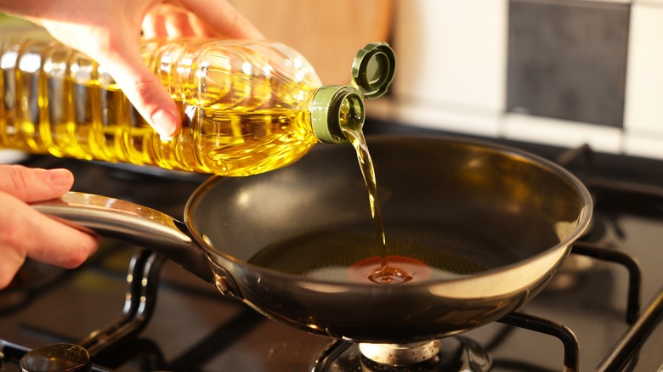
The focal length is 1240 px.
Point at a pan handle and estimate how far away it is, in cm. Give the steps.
Position in the image: (130, 228)
Endpoints: (33, 204), (208, 260)
Size in pixels = √((208 - 33)² + (260 - 204)²) = 184 px
Real size ≈ 9.7 cm
Depth = focal length · real size / size in pixels = 1240 · 9.7 / 184 = 65.4 cm
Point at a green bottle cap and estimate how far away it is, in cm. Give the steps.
Position in the image: (353, 95)
Endpoints: (317, 137), (390, 47)
Size in pixels = √((390 - 317)² + (137 - 47)²) = 116 px
Real size ≈ 6.4 cm
Depth = focal length · real size / size in pixels = 1240 · 6.4 / 116 = 68.4 cm
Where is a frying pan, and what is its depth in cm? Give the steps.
Position in the image: (328, 207)
Endpoints: (43, 211), (587, 224)
Size in pixels = √((587 - 43)² + (224 - 211)²) = 544 px
Real size ≈ 32.4 cm
Depth = focal length · real size / size in pixels = 1240 · 32.4 / 544 = 73.9 cm
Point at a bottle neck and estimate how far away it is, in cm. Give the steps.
Position in the image: (337, 112)
Endpoints: (322, 141), (349, 86)
Size in pixels = √((349 - 322)² + (141 - 86)²) = 61 px
Real size ≈ 3.3 cm
Depth = focal length · real size / size in pixels = 1240 · 3.3 / 61 = 67.1 cm
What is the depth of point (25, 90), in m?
0.835
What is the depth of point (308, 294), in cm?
58.8
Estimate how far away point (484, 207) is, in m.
0.768
